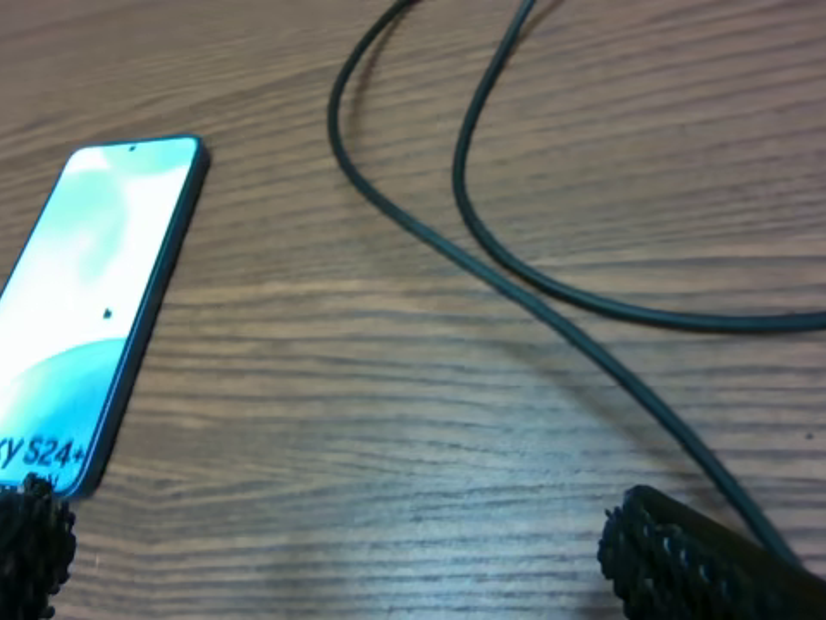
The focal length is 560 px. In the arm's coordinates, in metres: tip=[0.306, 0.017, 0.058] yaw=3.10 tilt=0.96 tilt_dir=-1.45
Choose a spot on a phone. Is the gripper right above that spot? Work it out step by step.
Phone: pixel (31, 415)
Where the gripper would land: (406, 553)
Offset right in the picture ≈ -0.132 m
Offset up in the picture ≈ 0.047 m
Picture right, in the arm's axes = (cos(yaw), sin(yaw)) = (cos(3.10), sin(3.10)) = (-0.999, 0.042)
Picture up, in the arm's axes = (-sin(yaw), cos(yaw)) = (-0.042, -0.999)
Move = offset right * picture right + offset up * picture up = -0.132 * (-0.999, 0.042) + 0.047 * (-0.042, -0.999) = (0.130, -0.052) m
Goal = tip + move = (0.306, 0.017) + (0.130, -0.052) = (0.436, -0.035) m
Length of the move = sqrt(0.130^2 + (-0.052)^2) = 0.140 m
Lined up (within 0.02 m)? 0.140 >= 0.02, so no
